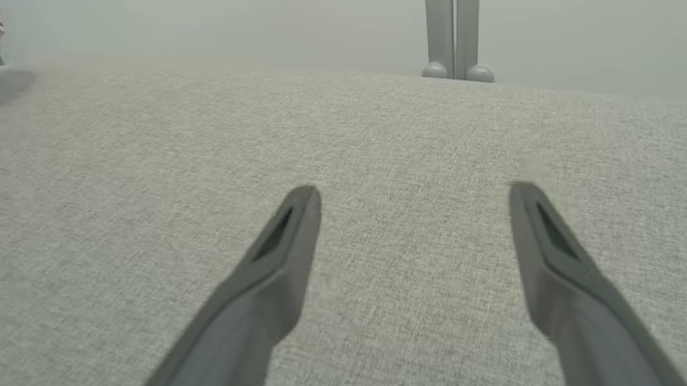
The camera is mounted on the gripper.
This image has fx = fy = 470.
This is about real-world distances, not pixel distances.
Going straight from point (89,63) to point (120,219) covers 31 cm.
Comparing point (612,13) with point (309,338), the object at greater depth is point (612,13).
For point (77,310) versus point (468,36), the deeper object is point (468,36).
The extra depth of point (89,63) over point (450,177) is 25 cm.
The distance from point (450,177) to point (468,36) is 46 cm.
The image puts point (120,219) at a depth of 25 cm.
